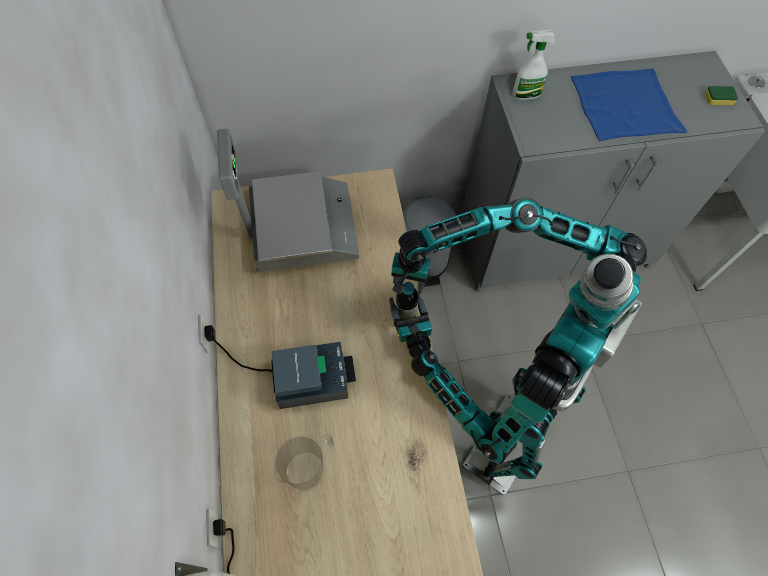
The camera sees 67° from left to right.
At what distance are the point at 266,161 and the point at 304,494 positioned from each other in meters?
1.39

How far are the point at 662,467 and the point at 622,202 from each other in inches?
45.13

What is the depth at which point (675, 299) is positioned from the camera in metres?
2.88

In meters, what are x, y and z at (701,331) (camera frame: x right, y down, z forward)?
(1.525, 0.209, 2.805)

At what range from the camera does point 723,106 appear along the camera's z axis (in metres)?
2.13

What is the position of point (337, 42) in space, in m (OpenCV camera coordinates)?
(-0.156, -0.823, 1.958)

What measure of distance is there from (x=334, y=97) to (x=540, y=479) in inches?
69.37

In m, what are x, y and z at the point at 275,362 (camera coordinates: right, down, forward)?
(-0.303, 0.208, 1.630)

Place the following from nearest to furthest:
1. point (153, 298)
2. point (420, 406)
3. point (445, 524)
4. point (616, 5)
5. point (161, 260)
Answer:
point (153, 298) → point (161, 260) → point (445, 524) → point (420, 406) → point (616, 5)

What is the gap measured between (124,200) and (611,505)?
7.262 ft

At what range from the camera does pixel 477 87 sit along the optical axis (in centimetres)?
224.1

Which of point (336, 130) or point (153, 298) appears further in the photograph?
point (336, 130)

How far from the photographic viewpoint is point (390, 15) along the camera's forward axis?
190.1 cm

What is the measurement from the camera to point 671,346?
9.074 ft

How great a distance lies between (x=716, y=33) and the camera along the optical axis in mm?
2203

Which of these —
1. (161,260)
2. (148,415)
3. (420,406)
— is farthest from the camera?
(420,406)

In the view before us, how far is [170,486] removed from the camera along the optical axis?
1.18m

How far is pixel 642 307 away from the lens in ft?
9.39

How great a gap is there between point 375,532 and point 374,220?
989 mm

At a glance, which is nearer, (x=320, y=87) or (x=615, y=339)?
(x=615, y=339)

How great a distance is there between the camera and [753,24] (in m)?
2.19

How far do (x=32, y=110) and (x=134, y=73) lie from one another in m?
0.58

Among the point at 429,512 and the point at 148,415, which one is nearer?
the point at 148,415
